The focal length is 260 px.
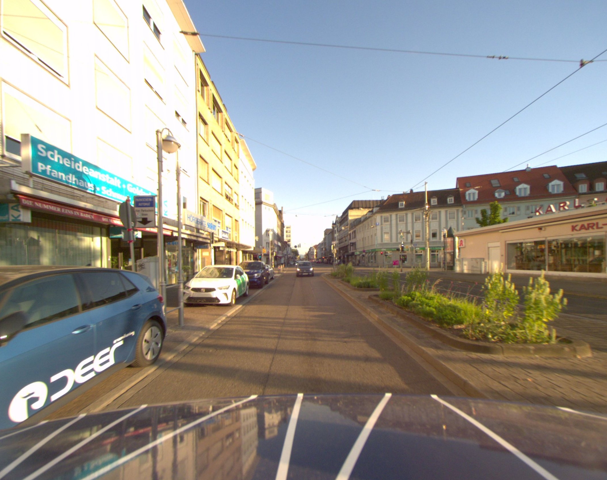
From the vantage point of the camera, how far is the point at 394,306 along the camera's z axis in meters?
7.74

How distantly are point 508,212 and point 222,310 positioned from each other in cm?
5315

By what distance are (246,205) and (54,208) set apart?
2986 centimetres

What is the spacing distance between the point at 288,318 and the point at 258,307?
241cm

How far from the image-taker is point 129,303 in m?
3.63

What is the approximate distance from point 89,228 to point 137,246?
4.96 meters

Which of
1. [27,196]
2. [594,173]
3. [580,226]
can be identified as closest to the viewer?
[27,196]

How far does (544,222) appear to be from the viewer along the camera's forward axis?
16.9 m

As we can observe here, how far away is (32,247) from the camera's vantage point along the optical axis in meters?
7.33

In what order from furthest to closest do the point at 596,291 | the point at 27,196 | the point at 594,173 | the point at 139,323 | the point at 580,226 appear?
the point at 594,173 → the point at 580,226 → the point at 596,291 → the point at 27,196 → the point at 139,323

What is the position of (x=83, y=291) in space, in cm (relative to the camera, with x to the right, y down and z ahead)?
(-258, 61, 298)

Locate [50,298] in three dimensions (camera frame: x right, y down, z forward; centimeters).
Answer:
(-257, 59, 257)

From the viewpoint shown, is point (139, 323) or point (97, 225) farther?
point (97, 225)

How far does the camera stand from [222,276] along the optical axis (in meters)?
11.5

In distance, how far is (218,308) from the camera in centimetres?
843

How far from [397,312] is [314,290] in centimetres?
748

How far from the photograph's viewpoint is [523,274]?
18.7 meters

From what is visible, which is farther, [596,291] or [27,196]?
[596,291]

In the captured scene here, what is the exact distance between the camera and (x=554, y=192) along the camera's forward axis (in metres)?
44.0

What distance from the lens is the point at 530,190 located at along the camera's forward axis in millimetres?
45283

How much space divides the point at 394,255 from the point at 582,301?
144ft

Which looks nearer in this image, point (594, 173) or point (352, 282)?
point (352, 282)

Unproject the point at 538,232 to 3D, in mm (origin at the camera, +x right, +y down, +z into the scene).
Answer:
(15648, -411, 17656)
